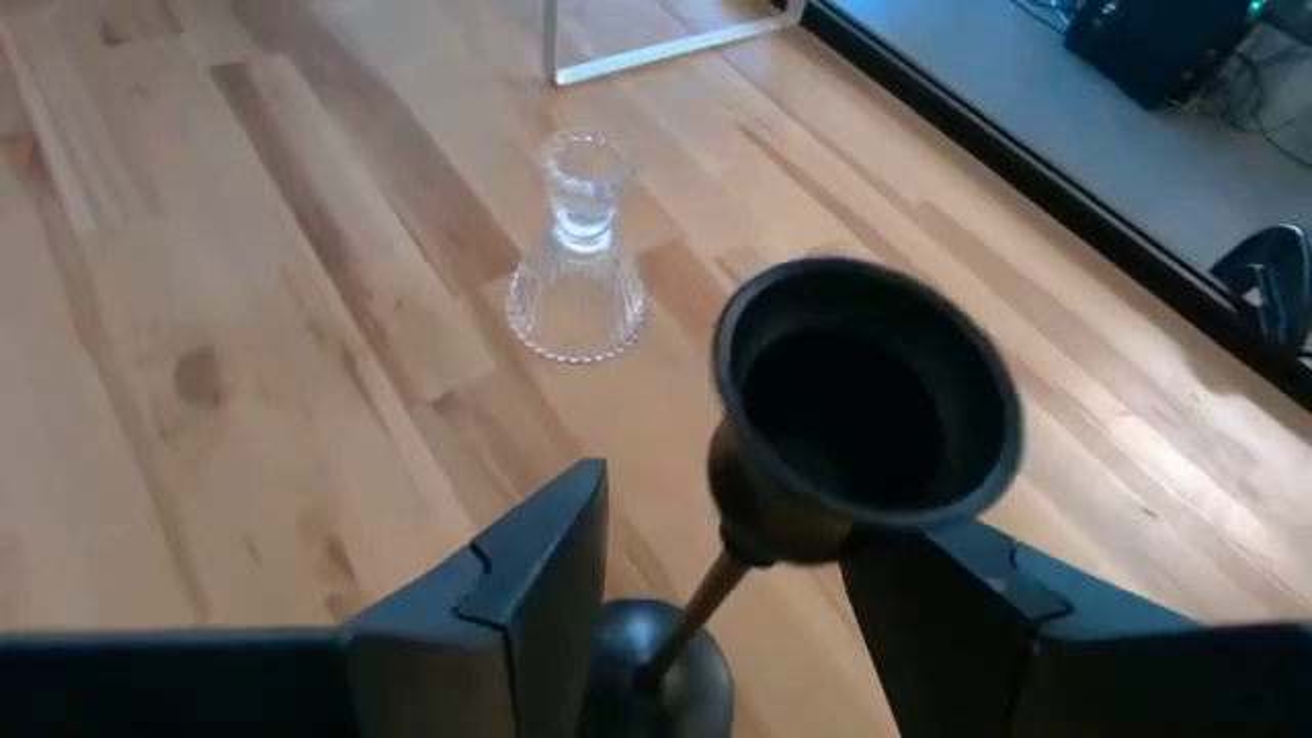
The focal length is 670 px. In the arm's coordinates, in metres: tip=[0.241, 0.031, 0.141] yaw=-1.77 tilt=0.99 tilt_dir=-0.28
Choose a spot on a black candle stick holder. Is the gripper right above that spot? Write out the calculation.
Black candle stick holder: pixel (862, 413)
Where the gripper would land: (734, 482)
Error right in the picture ≈ 0.012 m
Error up in the picture ≈ -0.002 m
Picture right, in the arm's axes = (cos(yaw), sin(yaw)) = (cos(-1.77), sin(-1.77)) = (-0.198, -0.980)
Picture up, in the arm's axes = (-sin(yaw), cos(yaw)) = (0.980, -0.198)
Move = error right × picture right + error up × picture up = 0.012 × (-0.198, -0.980) + (-0.002) × (0.980, -0.198) = (-0.004, -0.011) m
New position = tip + move = (0.241, 0.031) + (-0.004, -0.011) = (0.237, 0.020) m
Distance to move = √((-0.004)² + (-0.011)²) = 0.012 m
Lined up (within 0.02 m)? 0.012 < 0.02, so yes
